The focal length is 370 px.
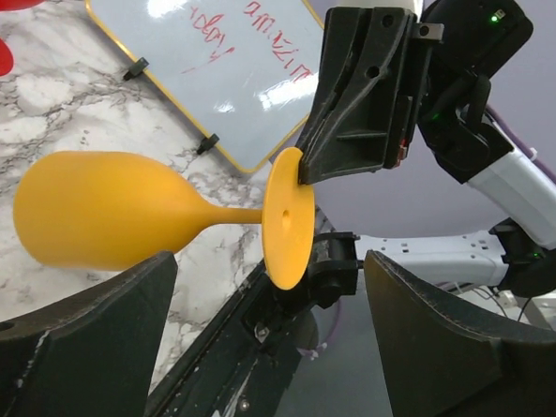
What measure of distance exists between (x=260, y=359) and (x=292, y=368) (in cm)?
6.5

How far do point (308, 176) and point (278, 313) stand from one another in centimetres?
38.2

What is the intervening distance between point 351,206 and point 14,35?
640mm

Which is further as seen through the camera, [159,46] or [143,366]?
[159,46]

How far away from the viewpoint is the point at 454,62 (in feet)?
0.95

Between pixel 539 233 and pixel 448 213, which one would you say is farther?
pixel 448 213

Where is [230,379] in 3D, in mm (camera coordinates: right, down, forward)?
(-57, 203, 432)

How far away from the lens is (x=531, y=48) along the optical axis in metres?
0.60

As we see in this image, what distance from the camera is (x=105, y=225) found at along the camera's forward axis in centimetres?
20.3

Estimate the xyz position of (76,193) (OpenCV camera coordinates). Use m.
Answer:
(-0.113, -0.008, 0.207)

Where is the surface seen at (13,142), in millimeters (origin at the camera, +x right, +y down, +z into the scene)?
(-264, -65, 369)

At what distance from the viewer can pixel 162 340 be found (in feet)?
1.28

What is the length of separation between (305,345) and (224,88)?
429mm

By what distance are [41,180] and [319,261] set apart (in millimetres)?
342

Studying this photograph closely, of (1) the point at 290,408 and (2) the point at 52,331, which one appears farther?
(1) the point at 290,408

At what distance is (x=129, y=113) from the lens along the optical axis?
521mm

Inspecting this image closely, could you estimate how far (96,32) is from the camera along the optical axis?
54.9 centimetres

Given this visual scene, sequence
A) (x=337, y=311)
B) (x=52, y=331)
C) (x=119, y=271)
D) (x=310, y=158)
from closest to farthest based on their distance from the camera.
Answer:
1. (x=52, y=331)
2. (x=310, y=158)
3. (x=119, y=271)
4. (x=337, y=311)

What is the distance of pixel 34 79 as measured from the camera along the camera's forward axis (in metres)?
0.42

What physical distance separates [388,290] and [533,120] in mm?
706

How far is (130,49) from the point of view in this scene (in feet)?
1.79

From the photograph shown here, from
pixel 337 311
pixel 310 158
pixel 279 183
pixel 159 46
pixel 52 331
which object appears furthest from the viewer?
pixel 337 311

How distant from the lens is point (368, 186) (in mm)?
789
